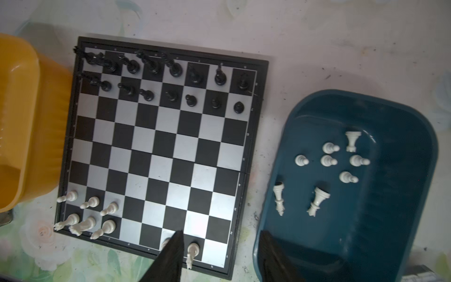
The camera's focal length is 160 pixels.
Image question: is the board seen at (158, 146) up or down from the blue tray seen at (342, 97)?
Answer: down
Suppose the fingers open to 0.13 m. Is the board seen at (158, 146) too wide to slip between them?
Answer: yes
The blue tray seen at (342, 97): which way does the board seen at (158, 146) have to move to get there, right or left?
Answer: right
